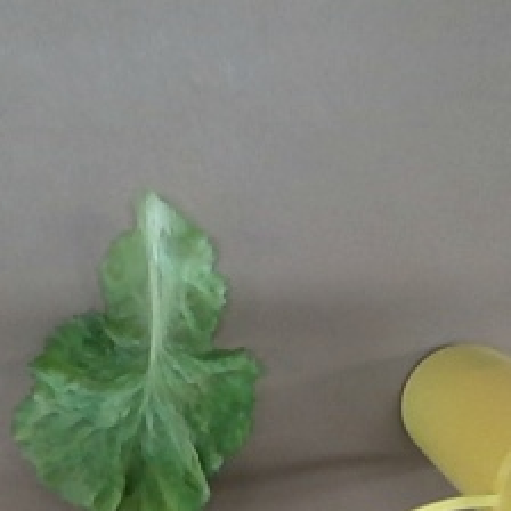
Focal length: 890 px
Q: At what distance from the camera does the green lettuce leaf at 138,411 appear?
A: 44.9 cm
Q: Grasp planning: width of the green lettuce leaf at 138,411?
A: 11.0 cm
